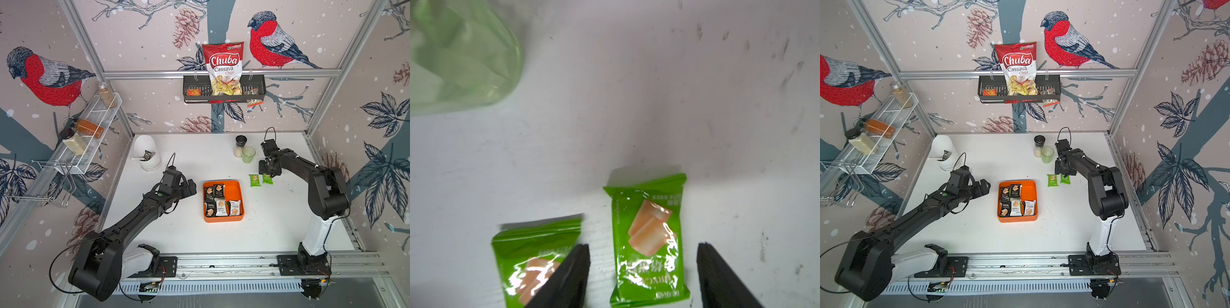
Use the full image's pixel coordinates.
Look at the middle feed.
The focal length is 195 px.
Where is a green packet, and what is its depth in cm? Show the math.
Location: (647, 229)
Endpoints: (614, 243), (681, 240)
Size in pixels = √((681 − 614)² + (243 − 240)²) = 67 px
Real size ≈ 4.2 cm
Distance from the camera = focal length × real size ÷ size in pixels = 195 × 4.2 ÷ 67 = 12.2 cm
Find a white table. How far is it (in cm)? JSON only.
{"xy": [754, 121], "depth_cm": 13.3}
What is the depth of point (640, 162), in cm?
13.0
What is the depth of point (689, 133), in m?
0.130
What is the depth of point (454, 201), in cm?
12.4
